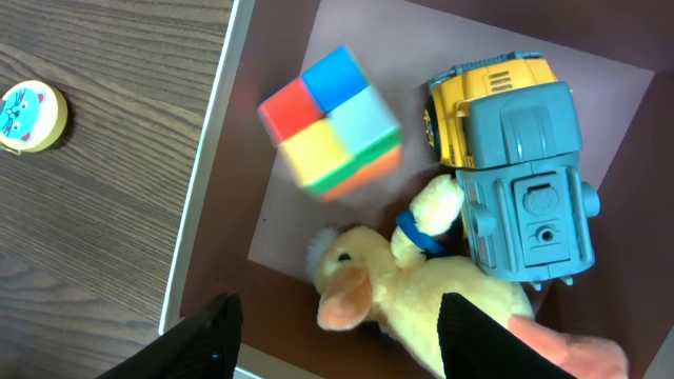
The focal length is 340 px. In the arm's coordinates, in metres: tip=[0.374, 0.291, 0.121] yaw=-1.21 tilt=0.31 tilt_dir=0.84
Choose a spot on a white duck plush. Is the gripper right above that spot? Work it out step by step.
White duck plush: pixel (377, 282)
Going straight down, the gripper lands at: (363, 212)
Error right in the image ~ 0.011 m
Error up in the image ~ -0.024 m
Image right, in the arm's axes = (cos(yaw), sin(yaw)) = (cos(-1.21), sin(-1.21)) = (0.353, -0.936)
Image up, in the arm's axes = (-sin(yaw), cos(yaw)) = (0.936, 0.353)
Move = error right * image right + error up * image up = 0.011 * (0.353, -0.936) + (-0.024) * (0.936, 0.353) = (-0.019, -0.019) m
Goal = tip + move = (0.374, 0.291) + (-0.019, -0.019) = (0.355, 0.272) m
Distance to move = sqrt((-0.019)**2 + (-0.019)**2) = 0.027 m
Lined up (within 0.02 m)? 0.027 >= 0.02, so no
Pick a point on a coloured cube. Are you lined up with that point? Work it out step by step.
Coloured cube: pixel (329, 119)
Going straight down, the gripper lands at: (363, 212)
Error right in the image ~ -0.013 m
Error up in the image ~ 0.055 m
Image right, in the arm's axes = (cos(yaw), sin(yaw)) = (cos(-1.21), sin(-1.21)) = (0.353, -0.936)
Image up, in the arm's axes = (-sin(yaw), cos(yaw)) = (0.936, 0.353)
Move = error right * image right + error up * image up = -0.013 * (0.353, -0.936) + 0.055 * (0.936, 0.353) = (0.047, 0.032) m
Goal = tip + move = (0.374, 0.291) + (0.047, 0.032) = (0.421, 0.323) m
Distance to move = sqrt(0.047**2 + 0.032**2) = 0.057 m
Lined up (within 0.02 m)? 0.057 >= 0.02, so no
